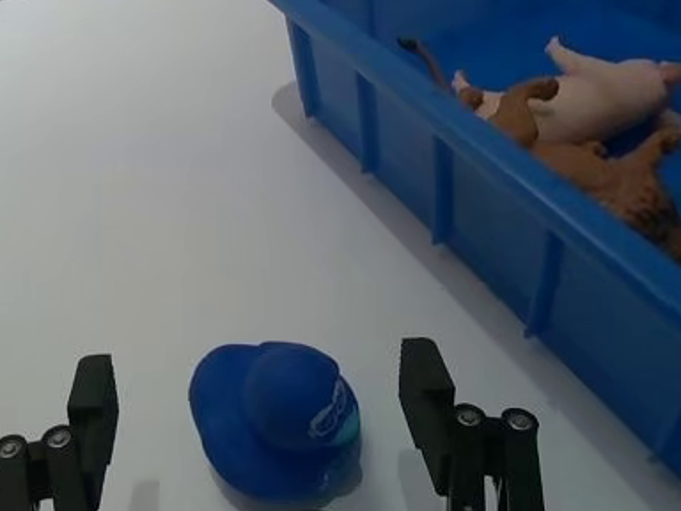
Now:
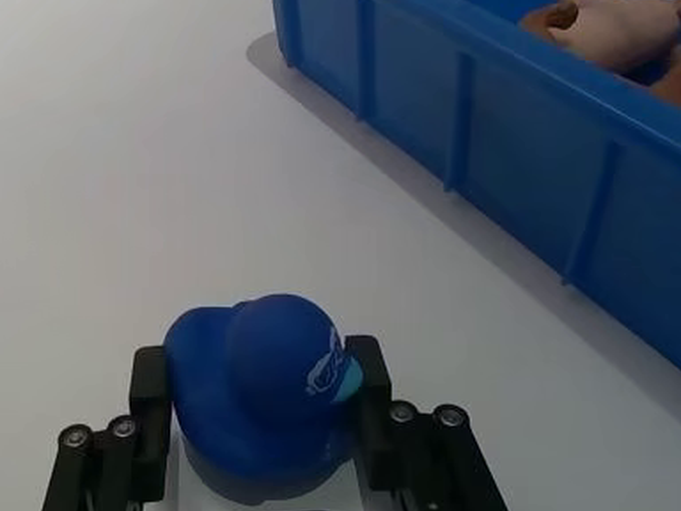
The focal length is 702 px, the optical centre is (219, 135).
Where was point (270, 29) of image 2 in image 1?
[293, 80]
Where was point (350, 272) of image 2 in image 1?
[344, 315]
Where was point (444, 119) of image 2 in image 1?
[431, 183]
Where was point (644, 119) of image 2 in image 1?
[569, 215]
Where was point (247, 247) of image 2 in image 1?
[257, 288]
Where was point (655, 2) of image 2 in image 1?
[641, 71]
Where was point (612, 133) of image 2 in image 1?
[546, 223]
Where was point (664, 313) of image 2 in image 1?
[604, 371]
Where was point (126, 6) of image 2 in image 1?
[169, 50]
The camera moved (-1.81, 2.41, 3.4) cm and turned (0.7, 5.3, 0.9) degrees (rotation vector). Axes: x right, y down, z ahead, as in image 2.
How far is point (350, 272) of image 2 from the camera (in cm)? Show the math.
Match in image 1: (344, 315)
Lens distortion: small
With the camera's turn undone = (344, 315) rotated by (-0.7, -5.3, -0.9) degrees = (281, 320)
Disparity in x = 281 - 350 = -69 px
Pixels from centre = 281 - 219 = 62 px
Depth = (focal length × move right - pixels from centre × move ahead) / disparity = (702 × (-1.81) - 62 × 3.4) / (-69) = (-1270.62 - 210.8) / (-69) = -1481.42 / (-69) = 21.5 cm
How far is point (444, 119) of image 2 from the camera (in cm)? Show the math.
Match in image 1: (431, 183)
Lens distortion: small
With the camera's turn undone = (431, 183) rotated by (-0.7, -5.3, -0.9) degrees = (363, 188)
Disparity in x = 363 - 444 = -81 px
Pixels from centre = 363 - 219 = 144 px
Depth = (focal length × move right - pixels from centre × move ahead) / disparity = (702 × (-1.81) - 144 × 3.4) / (-81) = (-1270.62 - 489.6) / (-81) = -1760.22 / (-81) = 21.7 cm
